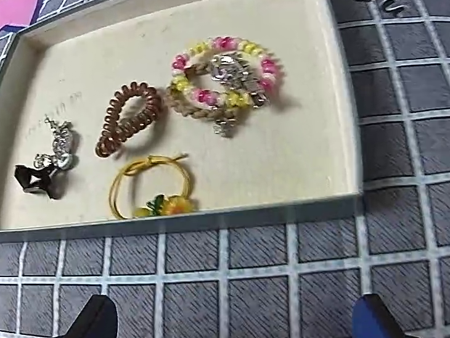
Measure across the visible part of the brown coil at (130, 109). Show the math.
Physical size ≈ 5.0 cm
Opposite edges: (101, 132), (156, 90)
Size in the image = sqrt((156 - 101)^2 + (132 - 90)^2) = 69 px
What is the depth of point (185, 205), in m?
0.227
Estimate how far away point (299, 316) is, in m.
0.196
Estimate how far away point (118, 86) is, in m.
0.285
